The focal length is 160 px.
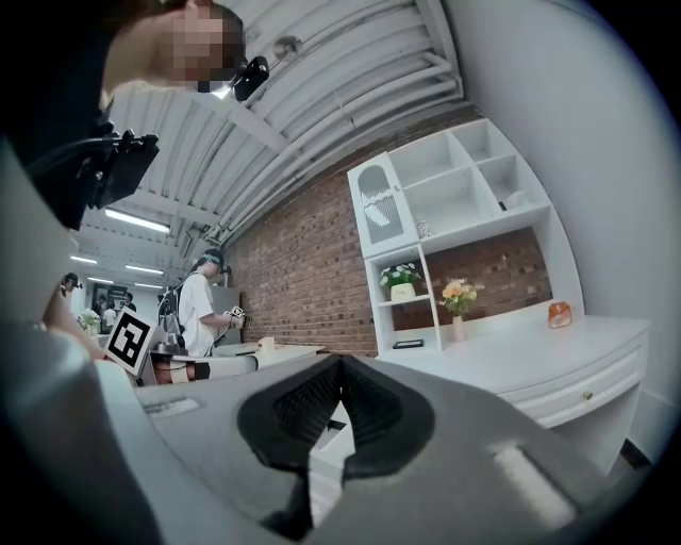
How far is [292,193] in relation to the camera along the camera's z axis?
1904 millimetres

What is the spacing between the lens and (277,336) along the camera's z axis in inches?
64.19

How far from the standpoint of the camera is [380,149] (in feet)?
4.265

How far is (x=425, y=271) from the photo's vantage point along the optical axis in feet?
2.234

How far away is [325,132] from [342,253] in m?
1.327

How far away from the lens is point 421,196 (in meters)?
0.849

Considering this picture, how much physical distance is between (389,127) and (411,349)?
190.7cm

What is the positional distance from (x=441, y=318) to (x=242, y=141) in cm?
255.6

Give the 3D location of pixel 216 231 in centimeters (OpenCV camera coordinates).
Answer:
(-214.3, -71.1, 230.0)

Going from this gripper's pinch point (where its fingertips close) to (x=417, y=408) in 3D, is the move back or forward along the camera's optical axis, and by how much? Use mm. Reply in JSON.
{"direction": "back", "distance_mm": 58}

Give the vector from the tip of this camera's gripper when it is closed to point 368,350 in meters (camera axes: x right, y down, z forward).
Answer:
(0.200, 0.506, 0.976)

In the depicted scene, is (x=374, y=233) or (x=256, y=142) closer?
(x=374, y=233)

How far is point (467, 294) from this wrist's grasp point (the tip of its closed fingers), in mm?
763

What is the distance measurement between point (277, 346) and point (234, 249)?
6.987 feet

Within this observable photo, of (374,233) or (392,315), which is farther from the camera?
(392,315)

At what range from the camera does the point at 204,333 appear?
32.12 inches

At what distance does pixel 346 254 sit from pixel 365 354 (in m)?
0.789

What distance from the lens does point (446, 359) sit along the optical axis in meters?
0.499

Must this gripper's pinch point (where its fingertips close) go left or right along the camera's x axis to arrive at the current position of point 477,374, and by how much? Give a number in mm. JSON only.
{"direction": "right", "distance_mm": 392}

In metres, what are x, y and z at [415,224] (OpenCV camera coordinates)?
(0.376, -0.250, 0.760)

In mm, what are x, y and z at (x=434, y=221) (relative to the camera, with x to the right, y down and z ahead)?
(582, -321, 902)

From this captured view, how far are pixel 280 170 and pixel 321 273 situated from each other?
1.440 metres

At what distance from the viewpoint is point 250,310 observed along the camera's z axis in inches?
78.94

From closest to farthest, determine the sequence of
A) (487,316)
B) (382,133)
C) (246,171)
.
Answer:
(487,316) < (382,133) < (246,171)

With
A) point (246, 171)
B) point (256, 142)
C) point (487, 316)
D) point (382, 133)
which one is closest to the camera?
point (487, 316)

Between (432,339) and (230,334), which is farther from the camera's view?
(230,334)

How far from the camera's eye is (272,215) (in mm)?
2047
